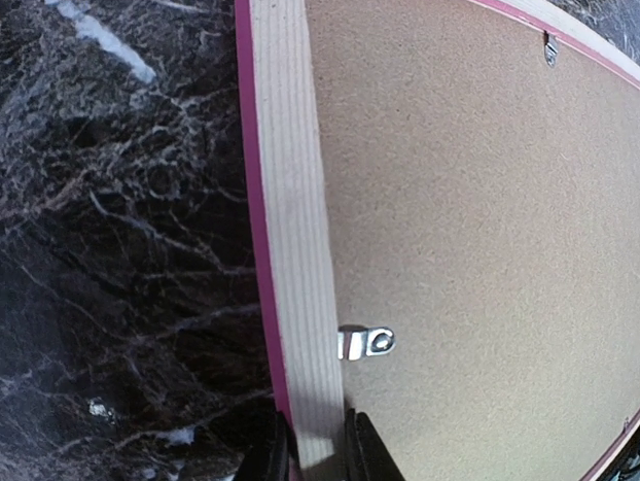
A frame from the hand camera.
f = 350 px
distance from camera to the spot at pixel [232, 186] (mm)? The range from the camera to the spot at pixel [232, 186] is 90 mm.
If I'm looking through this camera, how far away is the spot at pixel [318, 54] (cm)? The depth of the spot at pixel [318, 54] is 8.9 cm.
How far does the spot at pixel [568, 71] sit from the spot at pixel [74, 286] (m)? The distance separating the spot at pixel [74, 286] and the spot at pixel [568, 71] is roughly 0.214 m.
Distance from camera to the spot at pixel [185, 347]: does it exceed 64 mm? Yes
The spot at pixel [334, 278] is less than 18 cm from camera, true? Yes
